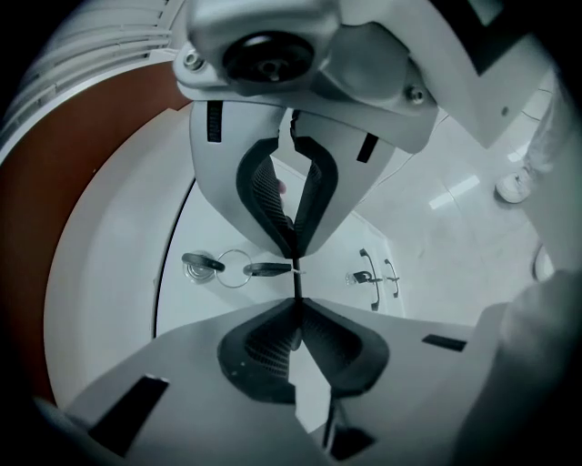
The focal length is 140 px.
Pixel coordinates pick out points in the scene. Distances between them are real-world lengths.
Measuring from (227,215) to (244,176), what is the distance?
0.095 ft

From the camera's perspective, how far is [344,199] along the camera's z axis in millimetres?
76

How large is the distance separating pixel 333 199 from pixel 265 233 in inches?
1.94

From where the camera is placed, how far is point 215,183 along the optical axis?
67mm

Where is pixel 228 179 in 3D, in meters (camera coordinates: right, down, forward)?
(-0.033, -0.028, 0.066)

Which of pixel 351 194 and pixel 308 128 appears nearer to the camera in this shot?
pixel 308 128

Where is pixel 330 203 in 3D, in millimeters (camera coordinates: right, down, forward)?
(22, -17, 77)

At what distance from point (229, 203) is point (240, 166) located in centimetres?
2.4

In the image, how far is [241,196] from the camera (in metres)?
0.073

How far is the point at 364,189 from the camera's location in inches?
2.77

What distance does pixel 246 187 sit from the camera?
70 mm

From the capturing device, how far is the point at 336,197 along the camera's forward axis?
0.075m

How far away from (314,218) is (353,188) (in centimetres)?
2.9

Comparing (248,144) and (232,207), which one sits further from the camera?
(232,207)

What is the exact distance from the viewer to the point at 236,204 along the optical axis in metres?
0.076

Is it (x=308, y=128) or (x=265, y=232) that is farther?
(x=265, y=232)

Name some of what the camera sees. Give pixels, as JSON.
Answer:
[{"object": "spare key", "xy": [270, 268]}, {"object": "ring", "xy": [235, 268]}]

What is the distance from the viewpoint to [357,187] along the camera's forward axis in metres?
0.070
